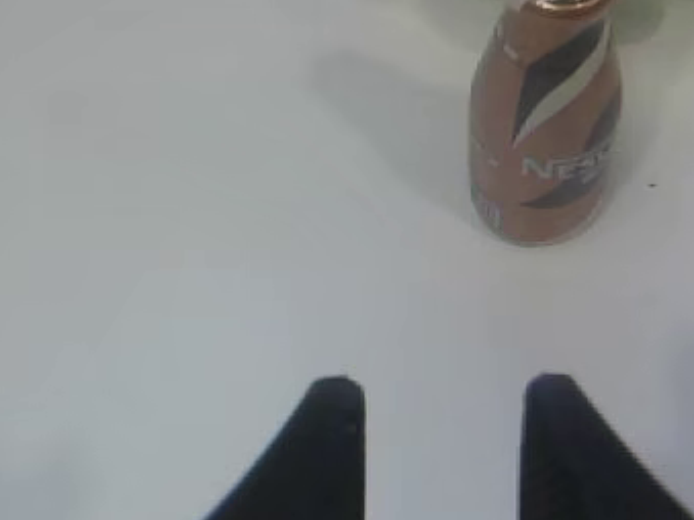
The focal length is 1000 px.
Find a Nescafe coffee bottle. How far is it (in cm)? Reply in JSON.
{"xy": [547, 89], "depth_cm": 34.7}
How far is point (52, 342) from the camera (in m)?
0.413
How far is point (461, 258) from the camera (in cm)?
42.7
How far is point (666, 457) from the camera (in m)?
0.377
